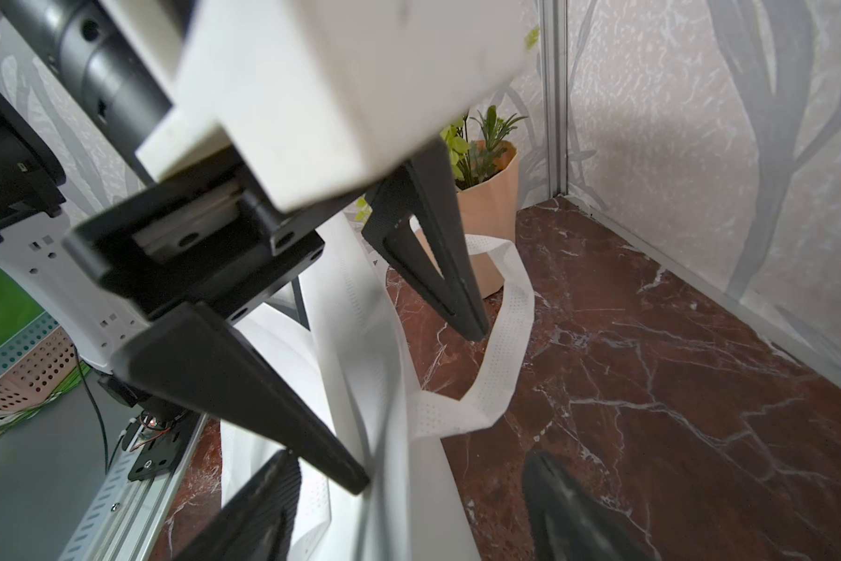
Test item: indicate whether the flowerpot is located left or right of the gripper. right
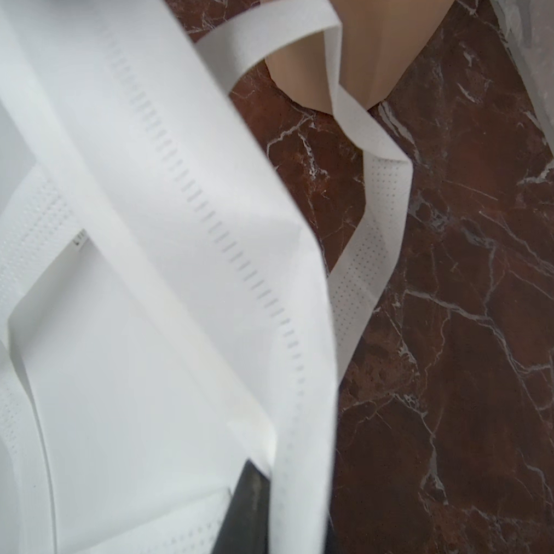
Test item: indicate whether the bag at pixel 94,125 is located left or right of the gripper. left
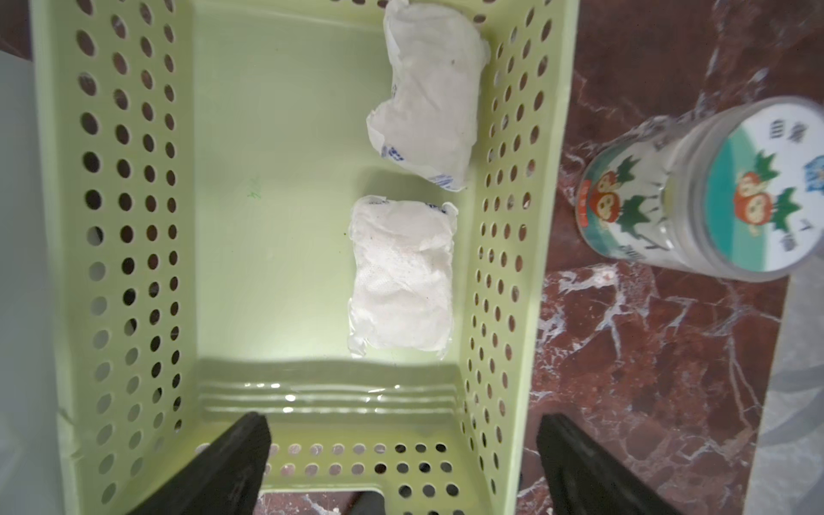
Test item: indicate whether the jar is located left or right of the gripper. right
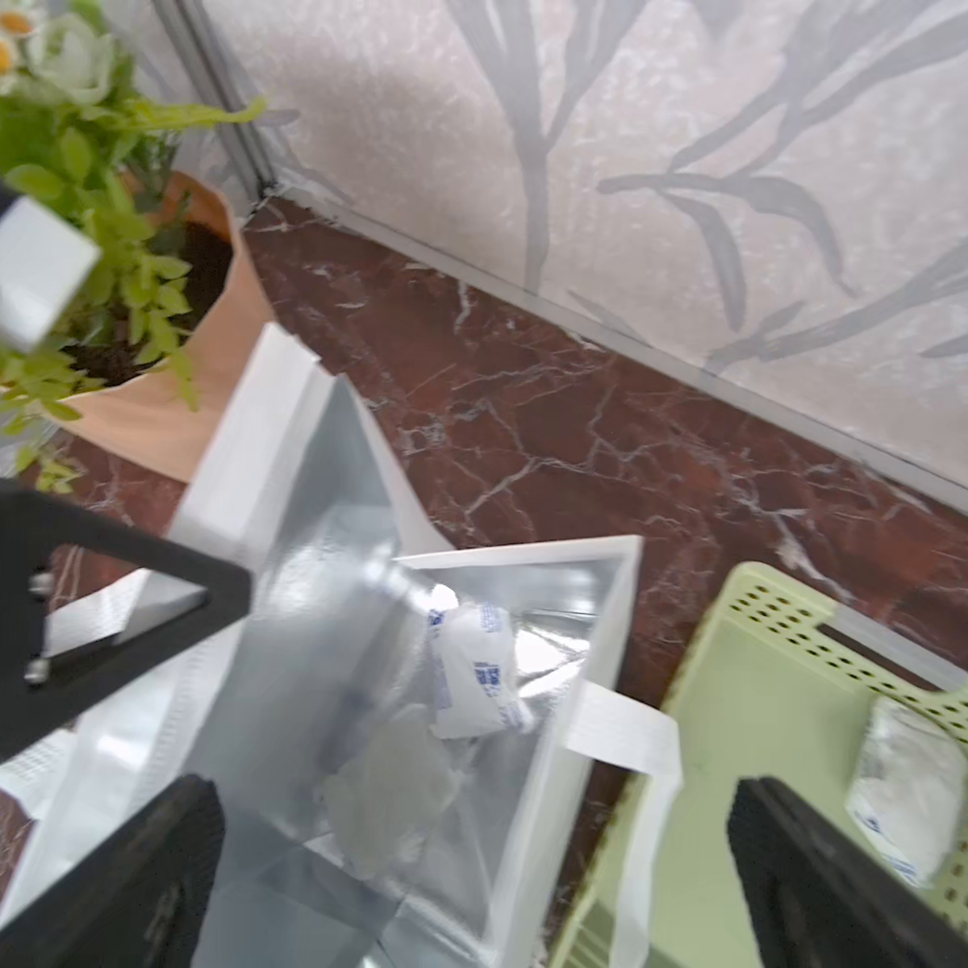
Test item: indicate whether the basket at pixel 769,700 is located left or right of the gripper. right
